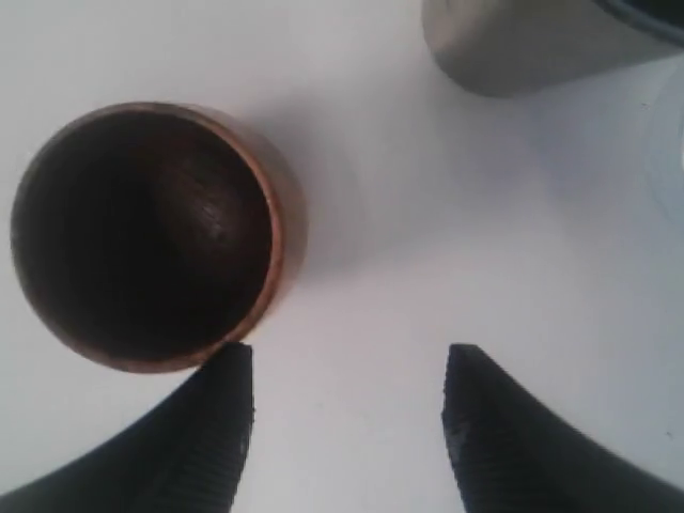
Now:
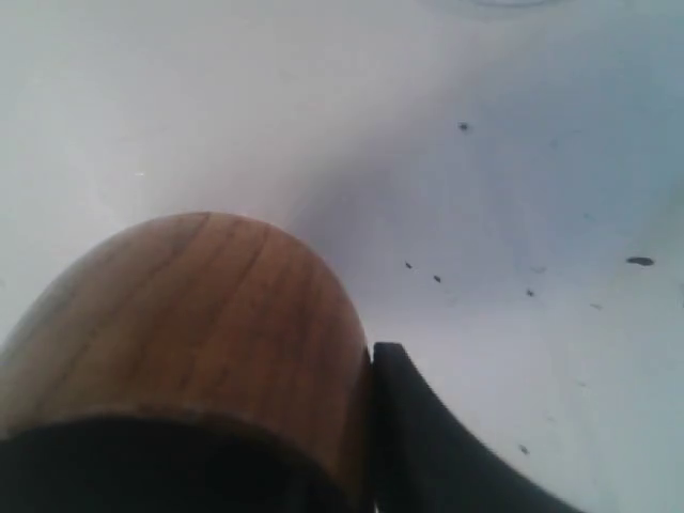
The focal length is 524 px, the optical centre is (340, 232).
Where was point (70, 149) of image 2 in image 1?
[436, 315]
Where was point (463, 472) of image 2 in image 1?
on the gripper
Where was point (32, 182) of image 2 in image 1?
[406, 336]
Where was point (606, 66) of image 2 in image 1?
out of view
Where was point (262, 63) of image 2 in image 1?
[578, 270]
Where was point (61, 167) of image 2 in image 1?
[428, 327]
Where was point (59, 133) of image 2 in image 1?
[432, 304]
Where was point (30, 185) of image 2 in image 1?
[404, 338]
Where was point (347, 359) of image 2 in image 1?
on the gripper
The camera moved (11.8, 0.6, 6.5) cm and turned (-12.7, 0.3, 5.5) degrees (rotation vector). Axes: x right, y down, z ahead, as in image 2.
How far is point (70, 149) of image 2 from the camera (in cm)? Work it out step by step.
In image 1: (436, 315)
Lens distortion: small
With the camera's turn undone = (436, 315) rotated by (12.7, -0.3, -5.5) degrees = (434, 189)
Parallax in x = 434 − 70 = 364 px
Pixels from centre = 434 − 340 = 94 px
Depth = (focal length × move right − pixels from centre × move ahead) ÷ parallax = (524 × 11.8 − 94 × 6.5) ÷ 364 = (6183.2 − 611) ÷ 364 = 5572.2 ÷ 364 = 15.3 cm
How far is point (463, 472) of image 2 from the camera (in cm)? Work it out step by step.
In image 1: it moves with the camera, so can't triangulate
Depth by eye ≈ 6.7 cm
